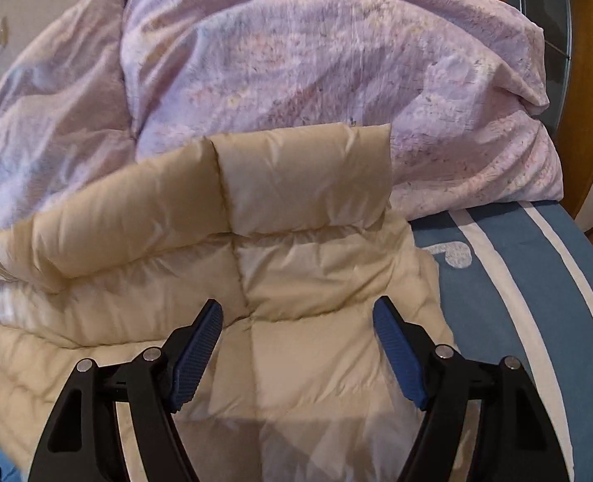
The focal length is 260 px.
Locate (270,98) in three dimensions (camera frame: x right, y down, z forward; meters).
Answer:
(-0.020, -0.110, 0.176)

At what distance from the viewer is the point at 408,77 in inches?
6.19

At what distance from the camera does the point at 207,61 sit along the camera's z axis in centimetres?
16.1

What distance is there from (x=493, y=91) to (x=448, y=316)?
0.21m

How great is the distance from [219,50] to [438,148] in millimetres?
198

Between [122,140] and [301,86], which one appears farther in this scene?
[122,140]

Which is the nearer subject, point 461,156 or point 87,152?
point 461,156

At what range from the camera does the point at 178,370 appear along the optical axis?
70 mm

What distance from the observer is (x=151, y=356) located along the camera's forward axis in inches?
2.81

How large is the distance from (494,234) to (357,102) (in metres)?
0.20

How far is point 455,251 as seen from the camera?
21.1 centimetres

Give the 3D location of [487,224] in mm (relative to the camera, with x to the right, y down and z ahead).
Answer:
(213, -17, 228)

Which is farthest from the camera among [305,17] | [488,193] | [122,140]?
[122,140]

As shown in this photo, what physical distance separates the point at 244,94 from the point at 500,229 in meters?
0.29

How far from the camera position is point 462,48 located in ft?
0.44

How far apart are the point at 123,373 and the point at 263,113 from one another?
192mm

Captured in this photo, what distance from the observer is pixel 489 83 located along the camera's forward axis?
0.458 ft

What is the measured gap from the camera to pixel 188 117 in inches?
7.74

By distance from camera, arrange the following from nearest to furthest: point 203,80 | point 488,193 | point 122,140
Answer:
point 203,80, point 488,193, point 122,140

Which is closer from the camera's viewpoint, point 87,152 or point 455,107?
point 455,107

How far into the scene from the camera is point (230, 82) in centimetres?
17.3

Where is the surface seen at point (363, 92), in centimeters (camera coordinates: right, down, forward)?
(5.2, -11.4, 16.9)

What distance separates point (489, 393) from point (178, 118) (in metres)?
0.28
